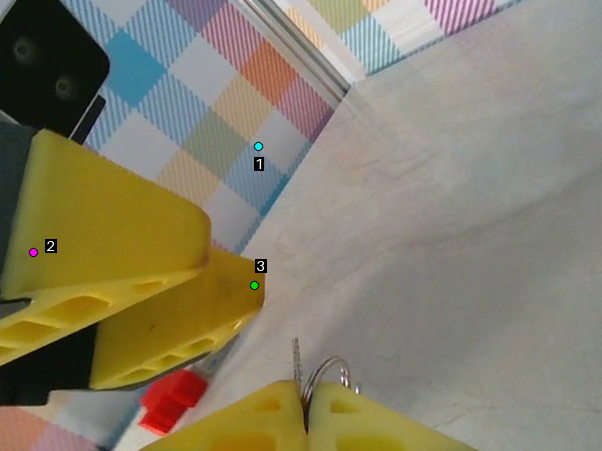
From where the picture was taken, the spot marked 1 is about 80 centimetres away.
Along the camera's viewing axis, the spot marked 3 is 14 centimetres out.
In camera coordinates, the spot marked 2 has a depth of 8 centimetres.
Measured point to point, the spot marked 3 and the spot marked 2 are 7 centimetres apart.
